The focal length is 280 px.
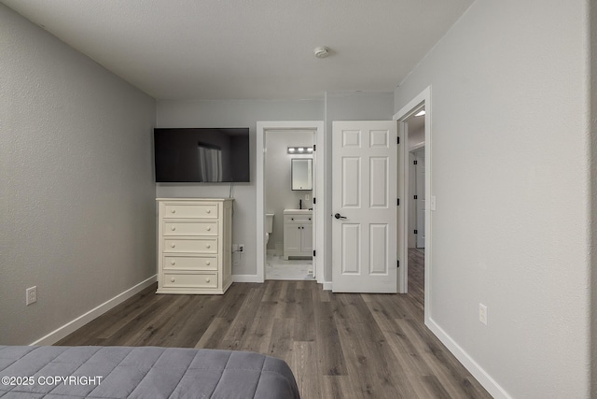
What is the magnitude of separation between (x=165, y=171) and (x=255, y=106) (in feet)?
4.68

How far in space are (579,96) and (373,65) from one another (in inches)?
72.7

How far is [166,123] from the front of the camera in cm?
368

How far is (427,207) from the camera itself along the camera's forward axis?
7.94ft

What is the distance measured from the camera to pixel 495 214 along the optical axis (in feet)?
5.18

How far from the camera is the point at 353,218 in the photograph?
3.22m

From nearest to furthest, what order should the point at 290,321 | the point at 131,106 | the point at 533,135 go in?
the point at 533,135, the point at 290,321, the point at 131,106

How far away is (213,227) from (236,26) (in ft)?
6.69

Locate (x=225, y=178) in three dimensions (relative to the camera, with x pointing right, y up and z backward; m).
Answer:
(-0.93, 0.27, -3.55)

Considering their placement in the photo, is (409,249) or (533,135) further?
(409,249)

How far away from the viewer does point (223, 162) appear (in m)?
3.55

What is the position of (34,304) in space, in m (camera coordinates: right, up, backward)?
(-1.90, -0.75, -2.00)

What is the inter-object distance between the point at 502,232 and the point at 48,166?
3.10 m

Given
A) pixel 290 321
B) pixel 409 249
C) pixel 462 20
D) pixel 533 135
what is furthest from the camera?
pixel 409 249

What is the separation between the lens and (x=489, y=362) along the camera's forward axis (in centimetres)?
163

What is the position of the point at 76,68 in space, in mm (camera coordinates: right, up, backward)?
(-1901, 1121, -2391)

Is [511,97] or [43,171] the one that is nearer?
[511,97]

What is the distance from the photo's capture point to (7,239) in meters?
1.84

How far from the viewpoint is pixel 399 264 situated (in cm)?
326

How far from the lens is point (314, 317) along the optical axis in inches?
103

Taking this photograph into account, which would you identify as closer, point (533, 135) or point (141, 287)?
point (533, 135)

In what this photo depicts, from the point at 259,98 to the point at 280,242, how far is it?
2800 millimetres

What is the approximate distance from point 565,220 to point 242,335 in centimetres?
217
